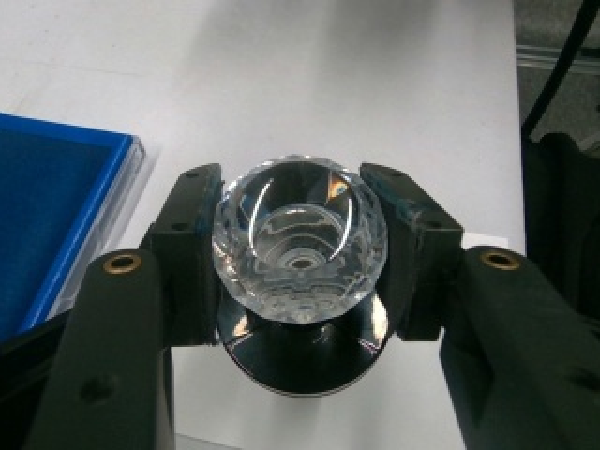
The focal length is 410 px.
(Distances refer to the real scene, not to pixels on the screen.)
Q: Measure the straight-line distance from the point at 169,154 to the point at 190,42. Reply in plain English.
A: The point at 169,154 and the point at 190,42 are 8.6 cm apart.
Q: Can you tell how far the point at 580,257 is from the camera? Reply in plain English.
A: The depth at the point at 580,257 is 24.2 cm.
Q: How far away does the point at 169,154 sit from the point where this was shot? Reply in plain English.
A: The image puts the point at 169,154 at a depth of 20.9 cm.
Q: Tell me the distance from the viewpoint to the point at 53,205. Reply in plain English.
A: Looking through the camera, the point at 53,205 is about 17.8 cm away.
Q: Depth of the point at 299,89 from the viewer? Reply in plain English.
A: The range from the camera to the point at 299,89 is 23.0 cm.
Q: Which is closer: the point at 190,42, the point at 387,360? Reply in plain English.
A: The point at 190,42 and the point at 387,360 differ in depth, and the closer of them is the point at 387,360.
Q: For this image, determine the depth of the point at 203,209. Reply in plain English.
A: The distance from the camera to the point at 203,209 is 8.8 cm.
